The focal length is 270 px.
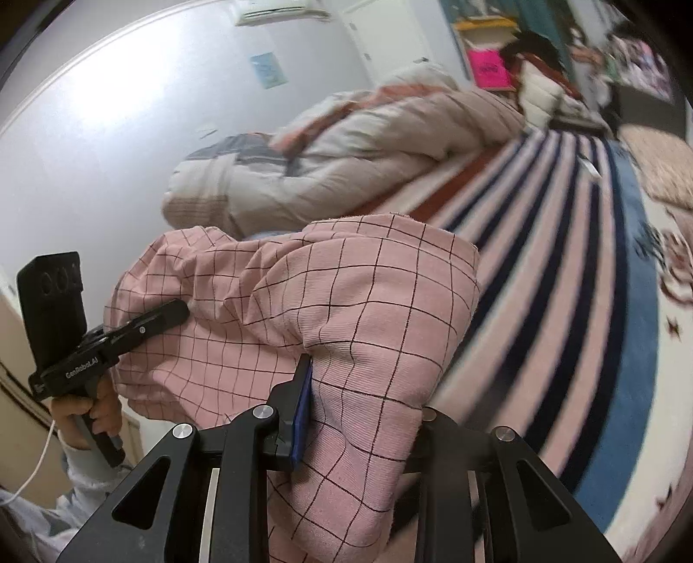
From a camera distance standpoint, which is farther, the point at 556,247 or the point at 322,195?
the point at 322,195

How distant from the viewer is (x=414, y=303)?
0.304 feet

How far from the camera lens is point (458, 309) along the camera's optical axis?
0.10 metres

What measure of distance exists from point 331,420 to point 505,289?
0.34 metres

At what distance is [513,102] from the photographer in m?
1.24

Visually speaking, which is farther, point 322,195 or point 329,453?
point 322,195

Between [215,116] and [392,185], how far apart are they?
206.6 cm

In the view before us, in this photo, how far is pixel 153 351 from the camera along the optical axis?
163 mm

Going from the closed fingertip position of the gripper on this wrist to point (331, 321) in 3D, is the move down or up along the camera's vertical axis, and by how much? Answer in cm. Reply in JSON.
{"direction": "up", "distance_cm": 2.6}

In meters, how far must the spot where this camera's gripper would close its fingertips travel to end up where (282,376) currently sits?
0.03

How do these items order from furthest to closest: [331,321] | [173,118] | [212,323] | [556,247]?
[173,118], [556,247], [212,323], [331,321]

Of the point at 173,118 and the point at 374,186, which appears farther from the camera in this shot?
the point at 173,118

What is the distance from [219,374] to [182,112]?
243.2cm

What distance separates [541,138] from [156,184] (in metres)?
2.45

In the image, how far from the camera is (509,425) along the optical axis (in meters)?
0.20

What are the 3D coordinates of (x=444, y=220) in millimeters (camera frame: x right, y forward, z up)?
(209, 496, 150)

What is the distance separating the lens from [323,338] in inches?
3.90

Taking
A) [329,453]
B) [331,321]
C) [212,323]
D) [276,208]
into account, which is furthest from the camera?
[276,208]

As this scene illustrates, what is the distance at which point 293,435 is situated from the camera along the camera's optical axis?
0.236ft

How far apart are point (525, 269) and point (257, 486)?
424 mm

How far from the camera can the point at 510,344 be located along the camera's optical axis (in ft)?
0.87

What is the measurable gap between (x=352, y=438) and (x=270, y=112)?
9.041 ft

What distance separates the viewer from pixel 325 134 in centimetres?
64.6

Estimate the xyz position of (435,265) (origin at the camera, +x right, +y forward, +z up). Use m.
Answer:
(0.038, 0.103, 0.012)

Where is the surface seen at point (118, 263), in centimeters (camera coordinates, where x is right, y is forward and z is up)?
(-177.6, 156.8, 24.3)

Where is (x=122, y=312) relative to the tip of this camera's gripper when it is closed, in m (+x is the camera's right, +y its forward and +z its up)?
(-0.175, 0.030, 0.022)

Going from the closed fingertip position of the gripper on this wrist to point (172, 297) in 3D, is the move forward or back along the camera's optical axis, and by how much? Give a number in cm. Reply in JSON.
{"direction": "forward", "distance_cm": 3.9}
